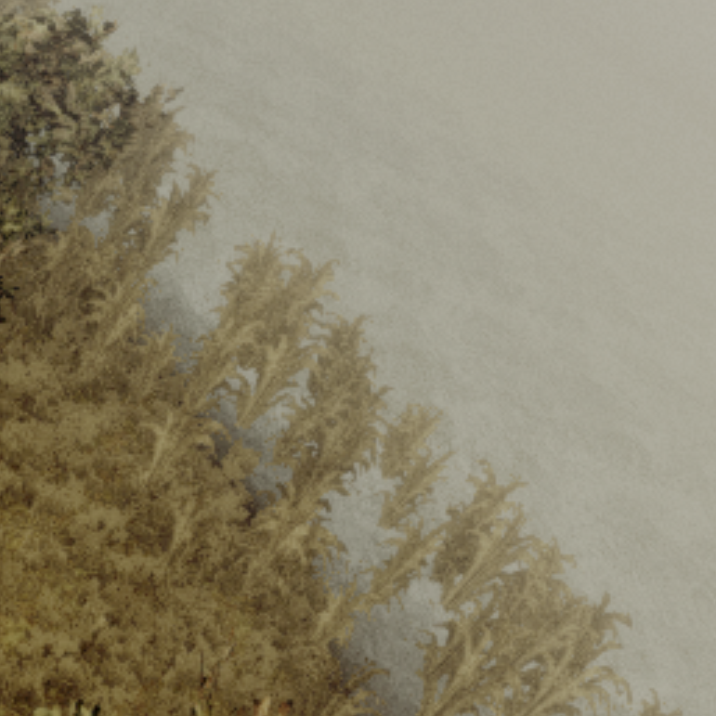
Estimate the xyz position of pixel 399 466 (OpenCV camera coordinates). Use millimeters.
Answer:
(509, 1308, 12020)

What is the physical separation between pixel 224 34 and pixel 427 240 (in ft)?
32.6

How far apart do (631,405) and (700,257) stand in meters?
16.0

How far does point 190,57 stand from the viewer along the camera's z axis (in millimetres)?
22915

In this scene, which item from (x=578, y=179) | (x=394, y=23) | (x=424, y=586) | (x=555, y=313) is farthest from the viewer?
(x=394, y=23)

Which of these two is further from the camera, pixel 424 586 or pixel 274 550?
pixel 424 586

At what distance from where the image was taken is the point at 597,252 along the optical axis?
27.9 m

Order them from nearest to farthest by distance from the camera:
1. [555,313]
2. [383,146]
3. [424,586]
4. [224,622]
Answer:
[224,622] < [424,586] < [555,313] < [383,146]

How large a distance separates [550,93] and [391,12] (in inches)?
394

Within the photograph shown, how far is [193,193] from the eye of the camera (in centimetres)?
1549

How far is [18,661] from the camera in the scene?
27.6 ft

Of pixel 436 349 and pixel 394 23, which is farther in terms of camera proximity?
pixel 394 23

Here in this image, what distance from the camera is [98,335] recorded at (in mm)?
10948

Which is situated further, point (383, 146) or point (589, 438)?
point (383, 146)

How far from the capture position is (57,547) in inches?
362

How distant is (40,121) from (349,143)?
13267mm

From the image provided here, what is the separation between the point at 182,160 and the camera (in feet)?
59.6

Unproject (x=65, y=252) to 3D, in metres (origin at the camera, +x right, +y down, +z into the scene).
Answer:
(-3.80, -1.43, 11.24)

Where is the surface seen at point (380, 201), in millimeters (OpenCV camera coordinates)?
(522, -4017, 21946)

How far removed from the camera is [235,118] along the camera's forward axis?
21289 mm

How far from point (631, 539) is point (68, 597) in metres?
10.3

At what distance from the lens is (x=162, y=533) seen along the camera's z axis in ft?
33.0
